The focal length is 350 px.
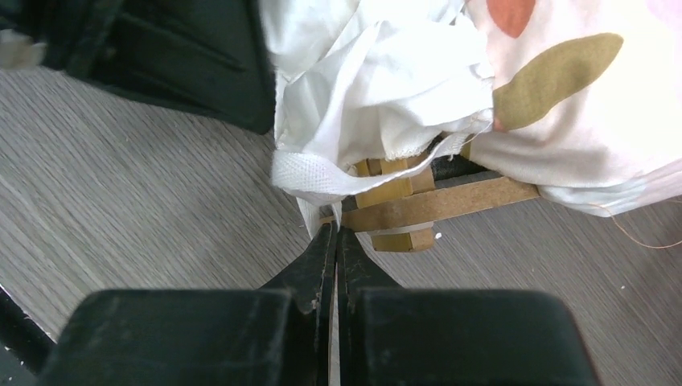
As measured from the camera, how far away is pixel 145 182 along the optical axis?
0.599 feet

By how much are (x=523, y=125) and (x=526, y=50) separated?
1.9 cm

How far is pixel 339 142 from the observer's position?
4.02 inches

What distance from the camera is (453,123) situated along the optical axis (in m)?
0.096

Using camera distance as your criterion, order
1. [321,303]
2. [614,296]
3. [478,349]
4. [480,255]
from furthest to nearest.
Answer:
[614,296] → [480,255] → [321,303] → [478,349]

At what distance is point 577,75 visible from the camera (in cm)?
8.5

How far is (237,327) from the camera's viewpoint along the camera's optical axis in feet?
0.105

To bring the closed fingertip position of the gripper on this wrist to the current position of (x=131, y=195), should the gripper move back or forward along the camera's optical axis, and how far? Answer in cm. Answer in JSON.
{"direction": "forward", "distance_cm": 3.0}

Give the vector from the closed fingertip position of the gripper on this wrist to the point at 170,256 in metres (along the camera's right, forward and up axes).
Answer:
(-0.088, 0.032, -0.016)

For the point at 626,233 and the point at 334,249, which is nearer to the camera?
the point at 334,249

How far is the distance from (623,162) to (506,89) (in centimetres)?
3.9

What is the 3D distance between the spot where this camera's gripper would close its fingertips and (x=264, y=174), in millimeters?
74

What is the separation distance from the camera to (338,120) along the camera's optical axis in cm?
9.0

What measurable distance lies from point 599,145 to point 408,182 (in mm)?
53

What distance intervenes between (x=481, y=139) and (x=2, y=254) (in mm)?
213

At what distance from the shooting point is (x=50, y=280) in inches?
6.46

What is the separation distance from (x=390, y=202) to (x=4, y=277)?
0.182 meters

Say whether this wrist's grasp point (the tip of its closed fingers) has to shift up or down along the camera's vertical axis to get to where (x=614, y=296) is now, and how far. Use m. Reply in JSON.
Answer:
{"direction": "down", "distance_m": 0.064}

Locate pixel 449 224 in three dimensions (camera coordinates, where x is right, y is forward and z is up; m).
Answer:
(0.072, 0.235, -0.021)

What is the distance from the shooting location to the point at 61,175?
171 mm

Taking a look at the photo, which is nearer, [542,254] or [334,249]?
[334,249]

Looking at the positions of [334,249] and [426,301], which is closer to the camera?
[426,301]

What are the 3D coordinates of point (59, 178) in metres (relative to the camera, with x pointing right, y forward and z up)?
(-0.141, 0.171, 0.008)

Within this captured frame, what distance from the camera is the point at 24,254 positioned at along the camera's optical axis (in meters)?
0.163

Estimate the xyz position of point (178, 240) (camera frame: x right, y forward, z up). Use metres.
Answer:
(-0.087, 0.183, -0.024)

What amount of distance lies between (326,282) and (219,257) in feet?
0.395

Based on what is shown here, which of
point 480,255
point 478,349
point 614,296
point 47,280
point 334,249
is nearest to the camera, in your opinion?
point 478,349
